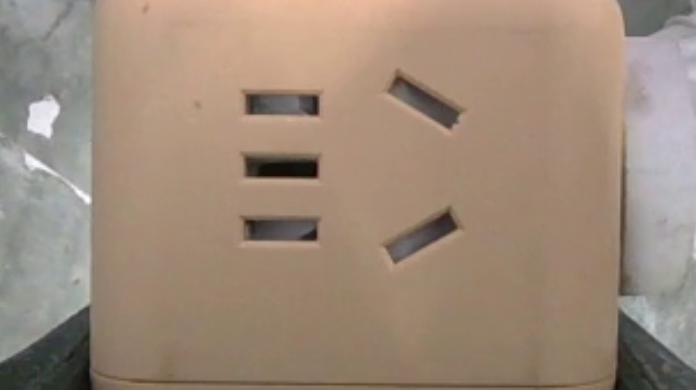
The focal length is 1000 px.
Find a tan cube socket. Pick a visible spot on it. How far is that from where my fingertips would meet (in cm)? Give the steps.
Where the fingertips would meet: pixel (372, 301), depth ≈ 14.9 cm
Tan cube socket: pixel (357, 122), depth ≈ 10.0 cm
Forward = object depth − fingertip depth = 10.0 − 14.9 = -4.9 cm
Right of the fingertips ≈ 0.0 cm
Down from the fingertips ≈ -2.4 cm
Total distance = √(forward² + right² + down²) = √((-4.9)² + 0.0² + (-2.4)²) = 5.5 cm
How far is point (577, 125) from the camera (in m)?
0.102
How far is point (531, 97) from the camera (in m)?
0.101
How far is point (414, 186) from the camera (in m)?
0.101
